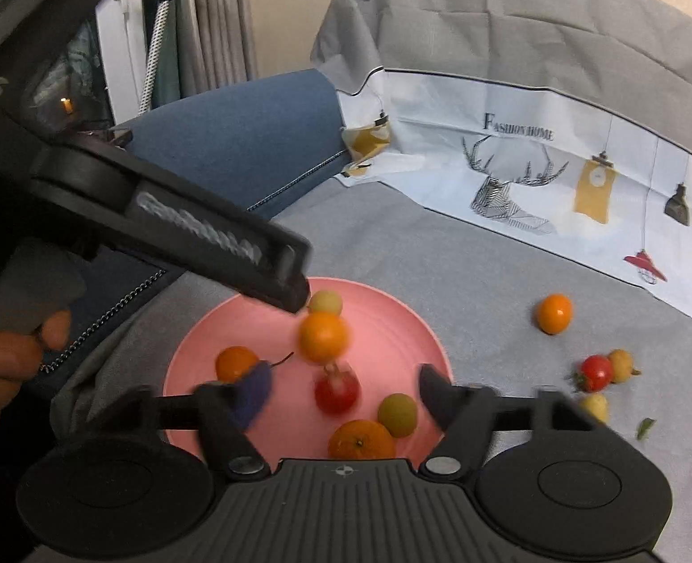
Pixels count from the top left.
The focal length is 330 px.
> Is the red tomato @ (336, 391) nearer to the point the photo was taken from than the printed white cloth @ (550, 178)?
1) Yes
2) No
1
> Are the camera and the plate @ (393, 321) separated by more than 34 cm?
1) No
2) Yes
1
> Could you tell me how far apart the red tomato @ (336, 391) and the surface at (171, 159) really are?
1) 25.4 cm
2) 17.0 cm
1
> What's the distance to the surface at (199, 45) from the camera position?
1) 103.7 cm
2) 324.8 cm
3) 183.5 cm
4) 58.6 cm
4
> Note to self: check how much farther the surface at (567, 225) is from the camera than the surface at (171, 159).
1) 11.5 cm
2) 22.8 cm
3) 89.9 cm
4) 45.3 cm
1
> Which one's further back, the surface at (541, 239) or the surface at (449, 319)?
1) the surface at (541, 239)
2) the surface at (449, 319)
1
